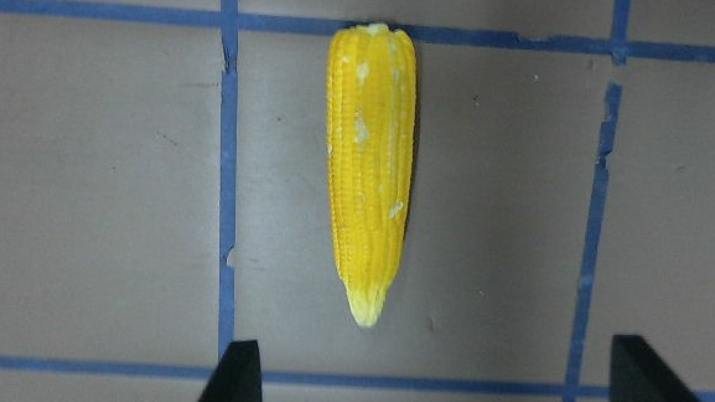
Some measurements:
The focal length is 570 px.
With respect to the gripper tips, the lateral displacement of the corn @ x=371, y=122 is 0.8 inches left.
The forward offset of the corn @ x=371, y=122 from the gripper's fingertips along the tool axis is 5.5 inches.
To face the corn @ x=371, y=122 head-on, the arm should shift in its camera frame up.
